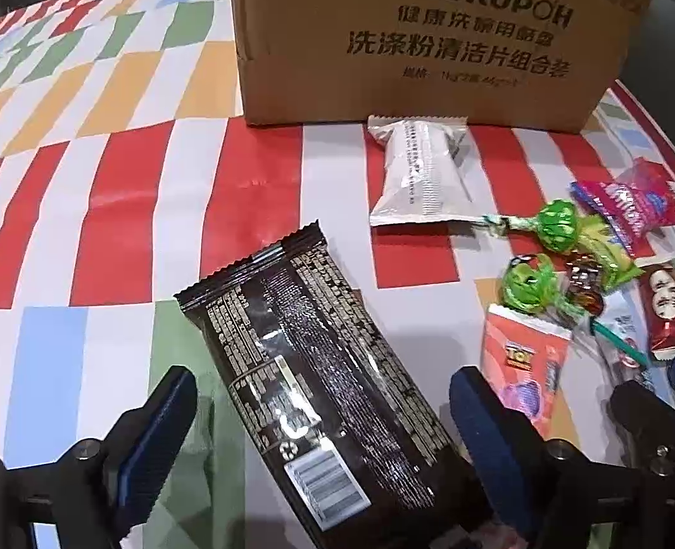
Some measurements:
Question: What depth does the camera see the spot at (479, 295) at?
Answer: 159 mm.

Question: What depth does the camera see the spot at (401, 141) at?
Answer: 168 mm.

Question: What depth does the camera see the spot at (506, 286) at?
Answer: 148 mm.

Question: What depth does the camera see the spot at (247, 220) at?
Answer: 169 mm.

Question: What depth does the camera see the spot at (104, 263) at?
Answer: 153 mm.

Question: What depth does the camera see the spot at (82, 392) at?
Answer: 123 mm.

